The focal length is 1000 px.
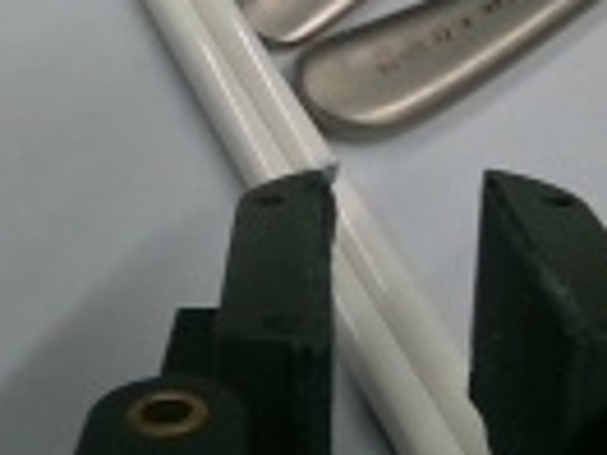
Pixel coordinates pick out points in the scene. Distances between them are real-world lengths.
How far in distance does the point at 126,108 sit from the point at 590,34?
76mm

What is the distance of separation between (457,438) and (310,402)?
62mm

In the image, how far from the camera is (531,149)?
151 millimetres

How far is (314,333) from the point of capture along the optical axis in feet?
0.249

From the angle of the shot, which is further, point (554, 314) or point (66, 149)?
point (66, 149)

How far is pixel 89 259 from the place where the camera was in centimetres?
13.5

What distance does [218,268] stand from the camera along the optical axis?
0.450 feet

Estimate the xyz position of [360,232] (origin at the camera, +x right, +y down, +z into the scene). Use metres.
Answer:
(0.008, 0.001, 0.142)

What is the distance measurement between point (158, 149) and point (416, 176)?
38mm

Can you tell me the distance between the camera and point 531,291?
8.3 centimetres

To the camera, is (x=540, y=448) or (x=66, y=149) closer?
(x=540, y=448)

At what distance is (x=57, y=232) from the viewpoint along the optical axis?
0.136m

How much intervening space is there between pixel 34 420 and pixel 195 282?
2.7 cm

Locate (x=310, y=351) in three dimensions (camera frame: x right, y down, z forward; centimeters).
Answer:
(0.1, 0.9, 7.4)

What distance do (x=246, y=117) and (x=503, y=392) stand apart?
0.230ft

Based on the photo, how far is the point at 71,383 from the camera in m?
0.129

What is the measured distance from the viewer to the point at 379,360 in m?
0.135

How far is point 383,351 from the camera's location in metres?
0.136

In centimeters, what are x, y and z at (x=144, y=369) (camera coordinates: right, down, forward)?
(-2.0, 1.8, 13.1)
